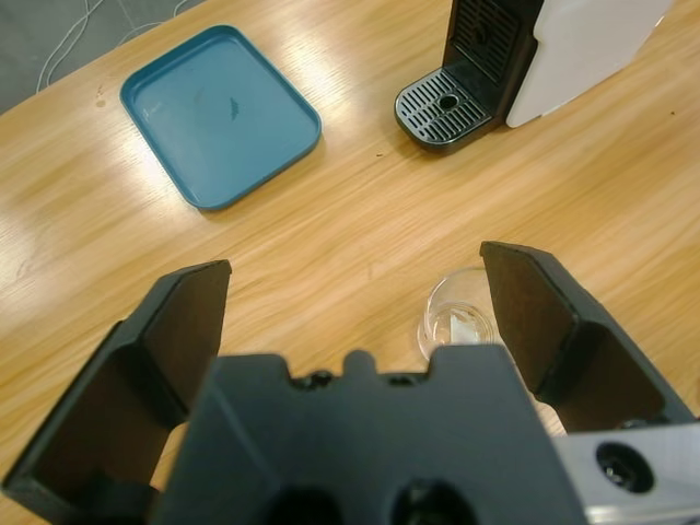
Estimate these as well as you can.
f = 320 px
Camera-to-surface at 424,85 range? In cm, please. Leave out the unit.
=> 33.9
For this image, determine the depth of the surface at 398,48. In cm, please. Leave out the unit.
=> 39.2
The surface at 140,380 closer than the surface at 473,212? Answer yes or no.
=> yes
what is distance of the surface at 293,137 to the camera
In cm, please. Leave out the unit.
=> 36.4
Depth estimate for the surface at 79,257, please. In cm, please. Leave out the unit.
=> 34.3
